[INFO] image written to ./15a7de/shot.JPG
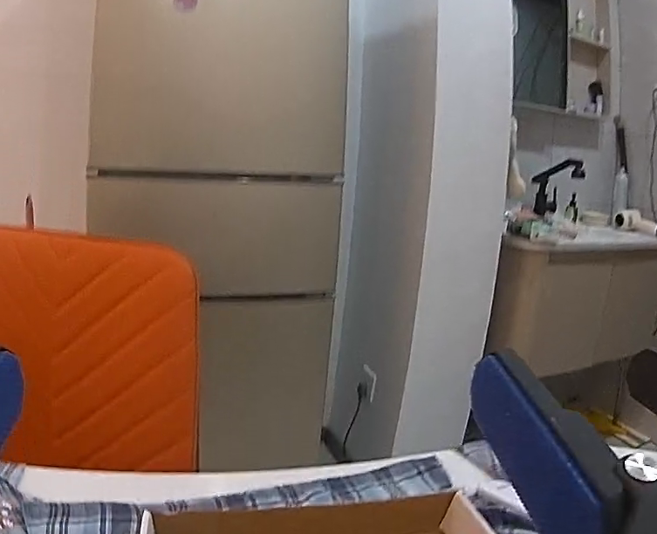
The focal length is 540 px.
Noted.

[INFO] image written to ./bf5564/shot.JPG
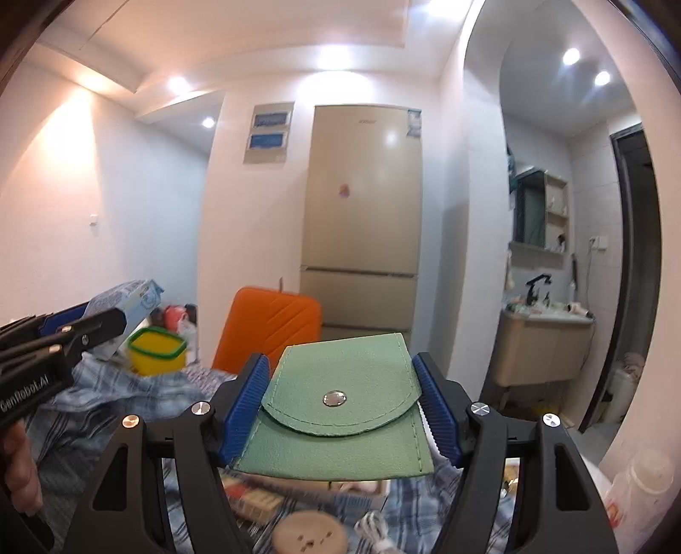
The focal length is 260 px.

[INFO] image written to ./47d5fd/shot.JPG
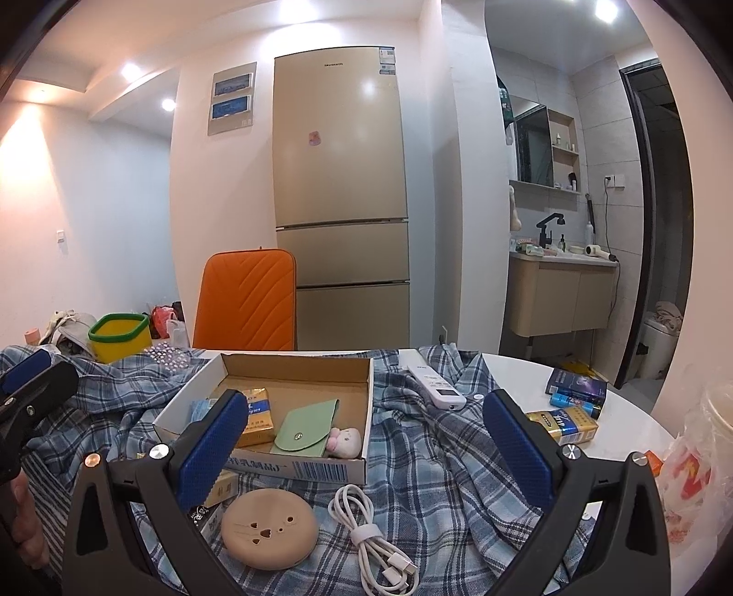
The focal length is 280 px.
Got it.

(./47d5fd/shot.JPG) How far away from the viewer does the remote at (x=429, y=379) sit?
Maybe 359 millimetres.
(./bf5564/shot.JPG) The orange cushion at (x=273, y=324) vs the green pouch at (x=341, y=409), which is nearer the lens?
The green pouch is nearer the lens.
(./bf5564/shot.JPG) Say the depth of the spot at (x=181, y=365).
About 470 millimetres.
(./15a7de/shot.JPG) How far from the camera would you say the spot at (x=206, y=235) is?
The spot at (x=206, y=235) sits about 1030 millimetres away.
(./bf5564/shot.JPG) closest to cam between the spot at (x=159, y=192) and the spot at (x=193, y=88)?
The spot at (x=193, y=88) is in front.
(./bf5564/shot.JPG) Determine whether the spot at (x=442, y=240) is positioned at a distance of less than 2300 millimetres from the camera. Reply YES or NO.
YES
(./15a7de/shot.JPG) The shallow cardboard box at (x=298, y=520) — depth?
Looks like 368 millimetres.
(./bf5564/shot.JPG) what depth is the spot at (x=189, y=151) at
Estimated at 2721 millimetres.
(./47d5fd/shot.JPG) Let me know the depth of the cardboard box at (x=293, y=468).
Around 221 millimetres.
